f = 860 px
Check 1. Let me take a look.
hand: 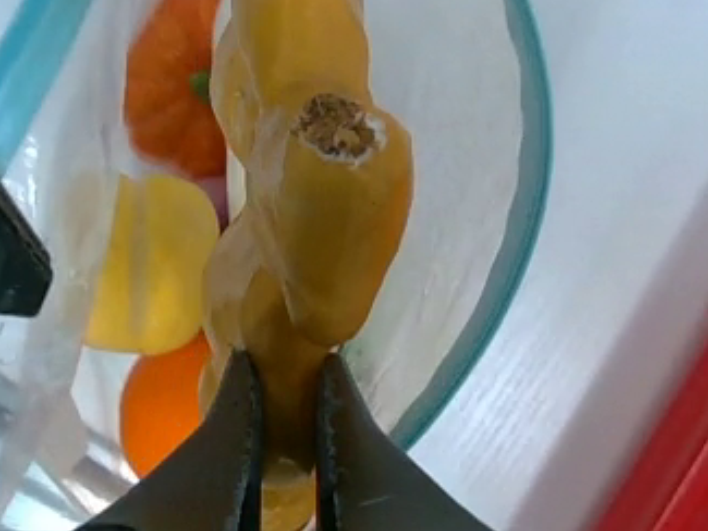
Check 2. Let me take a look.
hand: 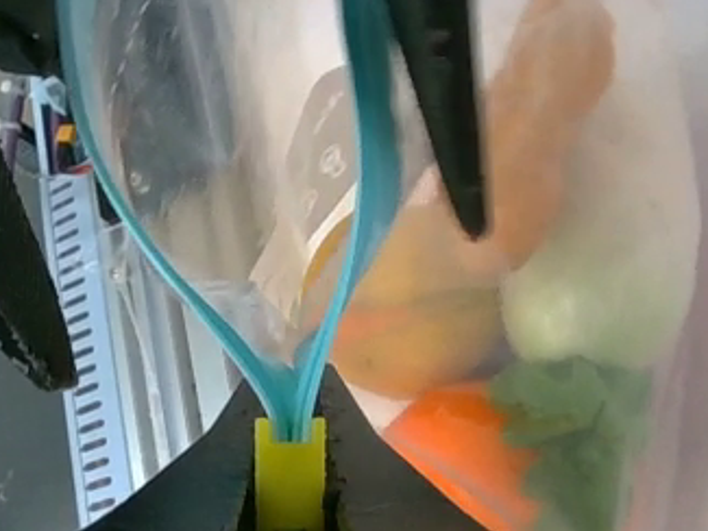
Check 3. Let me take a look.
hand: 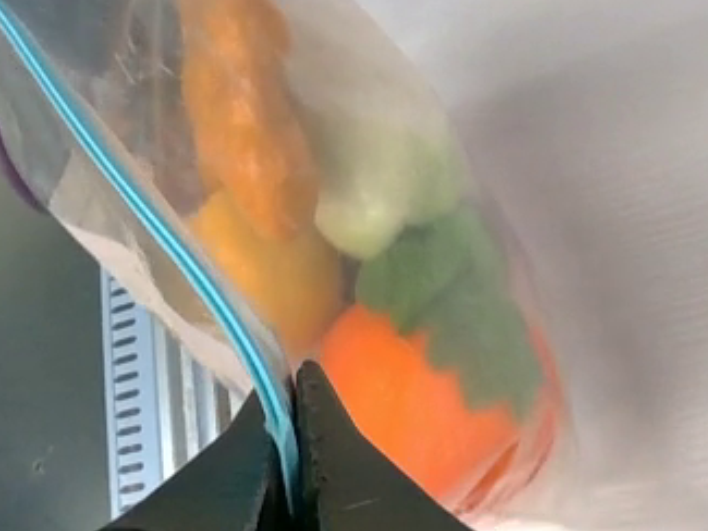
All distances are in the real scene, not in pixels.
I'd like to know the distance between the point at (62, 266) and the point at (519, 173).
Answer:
30.8 centimeters.
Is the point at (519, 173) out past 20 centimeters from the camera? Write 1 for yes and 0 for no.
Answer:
1
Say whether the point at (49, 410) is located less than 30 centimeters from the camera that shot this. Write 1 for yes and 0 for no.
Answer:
0
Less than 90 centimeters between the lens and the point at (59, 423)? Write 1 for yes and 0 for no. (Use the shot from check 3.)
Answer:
1
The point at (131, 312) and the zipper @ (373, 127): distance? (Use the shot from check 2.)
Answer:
37.3 centimeters.
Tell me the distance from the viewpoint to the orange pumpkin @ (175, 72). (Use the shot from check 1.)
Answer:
35.9 centimeters.
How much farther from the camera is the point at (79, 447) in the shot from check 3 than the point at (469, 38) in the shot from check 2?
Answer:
38.3 centimeters.
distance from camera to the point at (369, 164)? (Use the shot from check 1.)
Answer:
11.9 centimeters.
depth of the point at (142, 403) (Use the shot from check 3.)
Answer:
49.0 centimeters.
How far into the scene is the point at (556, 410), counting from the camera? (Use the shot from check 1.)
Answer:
41.5 centimeters.
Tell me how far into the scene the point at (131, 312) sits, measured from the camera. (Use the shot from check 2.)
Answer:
47.4 centimeters.
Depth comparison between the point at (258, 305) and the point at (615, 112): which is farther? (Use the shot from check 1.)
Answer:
The point at (615, 112).
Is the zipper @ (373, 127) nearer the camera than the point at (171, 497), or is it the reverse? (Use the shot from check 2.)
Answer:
The point at (171, 497).
